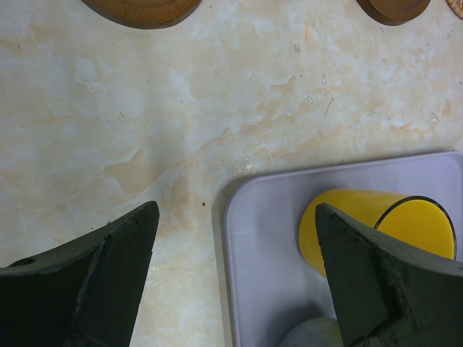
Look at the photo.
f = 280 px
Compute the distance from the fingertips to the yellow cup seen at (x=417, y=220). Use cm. 15.9cm
